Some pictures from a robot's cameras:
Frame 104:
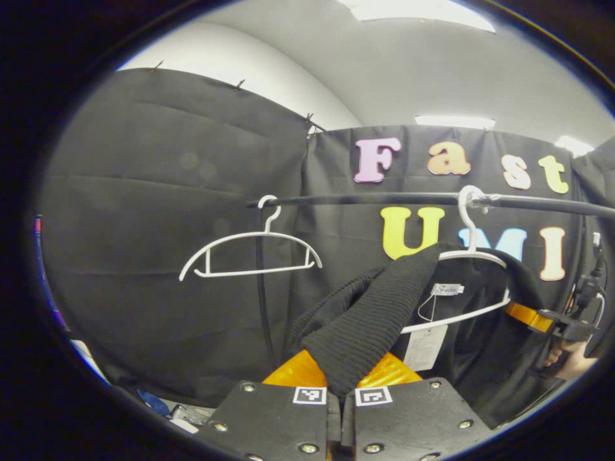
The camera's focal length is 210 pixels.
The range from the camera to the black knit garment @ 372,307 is 0.12 meters.
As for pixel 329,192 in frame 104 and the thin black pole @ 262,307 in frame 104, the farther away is pixel 329,192 in frame 104.
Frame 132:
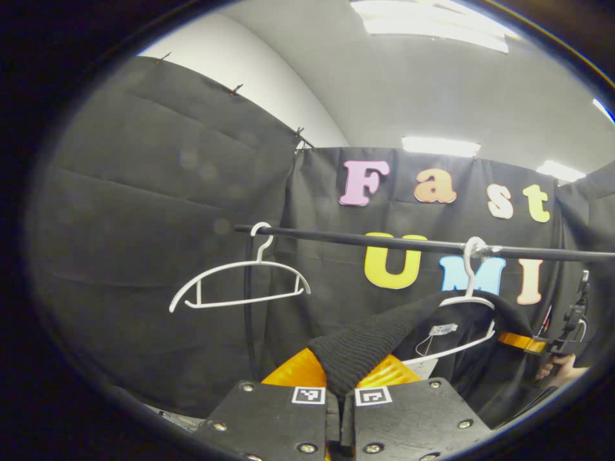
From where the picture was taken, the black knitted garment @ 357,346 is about 0.10 meters away.
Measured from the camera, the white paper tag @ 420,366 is 0.20 meters away.
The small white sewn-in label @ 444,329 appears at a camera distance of 0.21 meters.
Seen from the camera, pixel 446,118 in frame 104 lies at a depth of 2.19 meters.
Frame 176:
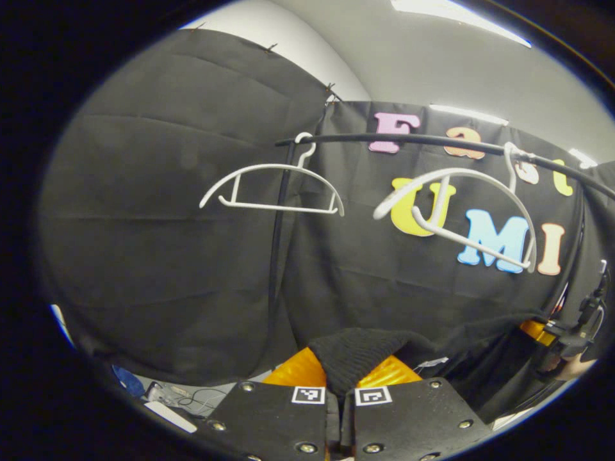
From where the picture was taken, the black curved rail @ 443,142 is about 0.26 meters away.
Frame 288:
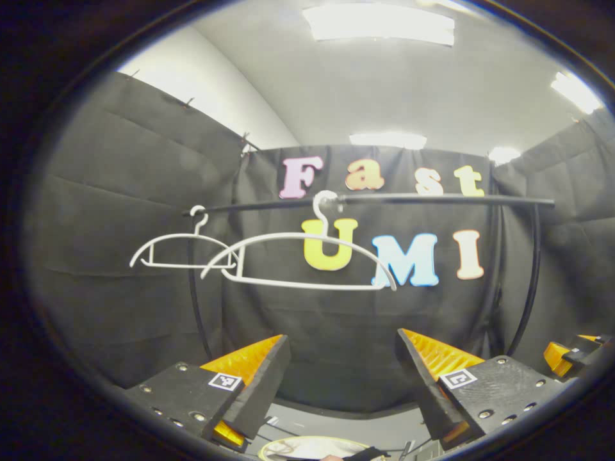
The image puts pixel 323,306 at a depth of 1.06 meters.
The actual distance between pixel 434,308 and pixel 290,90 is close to 3.12 meters.
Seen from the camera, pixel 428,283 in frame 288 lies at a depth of 0.94 meters.
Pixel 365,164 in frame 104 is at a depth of 1.22 meters.
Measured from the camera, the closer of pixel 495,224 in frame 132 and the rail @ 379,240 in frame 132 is the rail @ 379,240 in frame 132.
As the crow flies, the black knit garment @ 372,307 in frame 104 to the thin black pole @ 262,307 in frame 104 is 0.52 meters.
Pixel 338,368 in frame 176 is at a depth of 0.08 meters.
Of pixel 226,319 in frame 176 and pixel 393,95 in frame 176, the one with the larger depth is pixel 393,95 in frame 176.
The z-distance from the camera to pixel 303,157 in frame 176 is 0.47 meters.
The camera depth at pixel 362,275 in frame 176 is 1.00 meters.
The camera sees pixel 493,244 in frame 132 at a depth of 0.76 meters.
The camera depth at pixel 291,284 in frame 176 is 1.17 meters.
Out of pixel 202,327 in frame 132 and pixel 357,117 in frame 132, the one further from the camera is pixel 357,117 in frame 132.
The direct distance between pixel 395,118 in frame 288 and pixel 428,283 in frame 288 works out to 2.76 meters.
